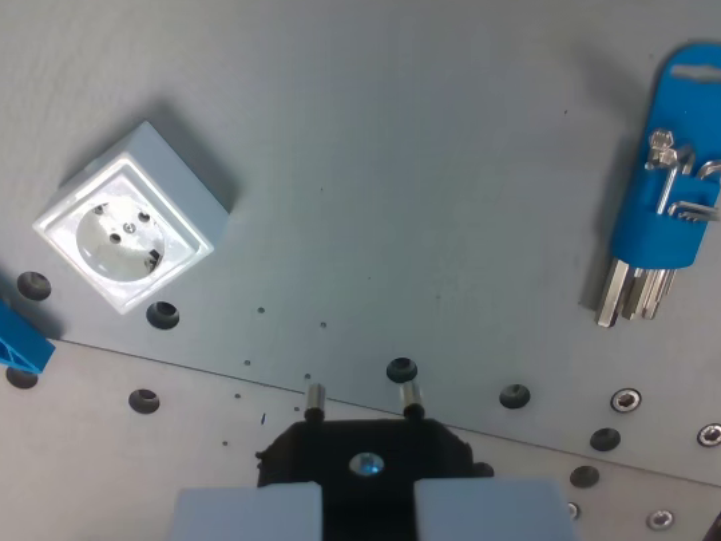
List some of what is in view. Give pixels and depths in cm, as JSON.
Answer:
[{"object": "white socket", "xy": [131, 217], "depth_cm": 39.2}, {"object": "grey plate", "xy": [426, 130], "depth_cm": 41.0}]

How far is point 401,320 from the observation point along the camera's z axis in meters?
0.458

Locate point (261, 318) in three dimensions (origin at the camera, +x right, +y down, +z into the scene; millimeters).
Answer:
(-55, 26, 454)

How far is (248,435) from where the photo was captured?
49.0cm

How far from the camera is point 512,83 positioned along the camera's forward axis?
40.2cm

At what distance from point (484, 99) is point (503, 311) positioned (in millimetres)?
119

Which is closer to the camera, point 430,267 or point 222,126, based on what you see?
point 222,126

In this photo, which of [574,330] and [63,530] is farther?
[63,530]

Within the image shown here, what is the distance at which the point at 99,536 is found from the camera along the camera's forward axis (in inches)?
20.63

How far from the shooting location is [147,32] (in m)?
0.387

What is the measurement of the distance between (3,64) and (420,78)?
19.7cm

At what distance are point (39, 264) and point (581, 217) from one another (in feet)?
0.935

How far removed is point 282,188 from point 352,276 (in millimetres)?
62

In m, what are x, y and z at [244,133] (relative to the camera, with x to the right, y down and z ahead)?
(-0.057, -0.068, 0.408)

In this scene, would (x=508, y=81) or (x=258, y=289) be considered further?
(x=258, y=289)

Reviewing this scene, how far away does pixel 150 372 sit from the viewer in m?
0.469

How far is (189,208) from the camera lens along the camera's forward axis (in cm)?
38.7

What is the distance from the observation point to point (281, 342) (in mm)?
462
